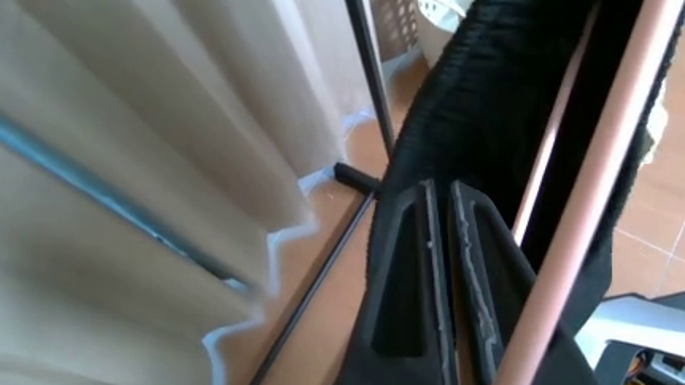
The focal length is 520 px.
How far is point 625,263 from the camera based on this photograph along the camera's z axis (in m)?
1.118

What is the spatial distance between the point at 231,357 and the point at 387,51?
877 millimetres

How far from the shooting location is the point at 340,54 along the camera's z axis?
1213 mm

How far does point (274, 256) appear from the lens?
130.6 centimetres

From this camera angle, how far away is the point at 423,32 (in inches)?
49.17

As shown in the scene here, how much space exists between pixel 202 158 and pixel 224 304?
33.5 cm

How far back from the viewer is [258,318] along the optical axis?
49.52 inches

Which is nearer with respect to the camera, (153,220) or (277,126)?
(153,220)

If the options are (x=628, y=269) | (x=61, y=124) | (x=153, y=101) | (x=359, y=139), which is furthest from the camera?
(x=359, y=139)

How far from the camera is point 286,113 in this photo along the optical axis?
1109mm

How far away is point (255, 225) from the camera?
1.216 meters

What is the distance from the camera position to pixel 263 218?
1223 mm

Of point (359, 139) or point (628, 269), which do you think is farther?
point (359, 139)

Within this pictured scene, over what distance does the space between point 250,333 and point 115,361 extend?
14.98 inches

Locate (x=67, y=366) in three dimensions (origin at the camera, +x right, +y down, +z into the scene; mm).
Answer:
(-407, 261, 810)

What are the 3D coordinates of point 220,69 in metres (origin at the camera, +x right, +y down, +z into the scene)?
(-0.208, -0.212, 0.943)

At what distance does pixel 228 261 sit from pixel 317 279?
0.897 feet

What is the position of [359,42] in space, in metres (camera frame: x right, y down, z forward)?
(0.026, -0.210, 0.743)

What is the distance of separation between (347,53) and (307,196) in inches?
14.92

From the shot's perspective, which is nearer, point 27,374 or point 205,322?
point 27,374

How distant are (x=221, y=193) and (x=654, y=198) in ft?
3.228

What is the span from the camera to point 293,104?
3.581 feet

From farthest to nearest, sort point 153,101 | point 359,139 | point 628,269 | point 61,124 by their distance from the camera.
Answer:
point 359,139 → point 628,269 → point 153,101 → point 61,124
